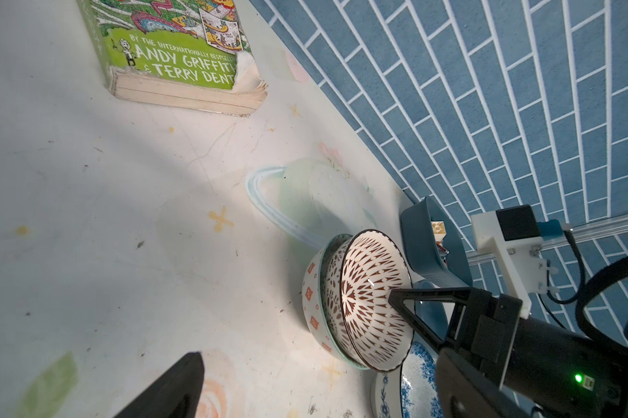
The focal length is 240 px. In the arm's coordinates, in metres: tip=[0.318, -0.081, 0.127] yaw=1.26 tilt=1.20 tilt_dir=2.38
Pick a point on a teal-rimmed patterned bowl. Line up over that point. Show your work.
Teal-rimmed patterned bowl: pixel (312, 304)
Going straight down, the gripper lands at: (188, 360)
Gap right in the picture: about 0.072 m
Gap up in the picture: about 0.038 m
Picture right, in the arm's axes = (cos(yaw), sin(yaw)) = (cos(1.26), sin(1.26)) = (0.306, 0.952)
Picture up, in the arm's axes = (-sin(yaw), cos(yaw)) = (-0.952, 0.306)
Move = gap right * picture right + gap up * picture up = 0.072 * (0.306, 0.952) + 0.038 * (-0.952, 0.306) = (-0.014, 0.080) m
New position = tip + move = (0.318, -0.081) + (-0.014, 0.080) = (0.304, -0.001) m
Length of the move = sqrt((-0.014)^2 + 0.080^2) = 0.081 m
Already lined up (within 0.02 m)? 0.081 >= 0.02, so no
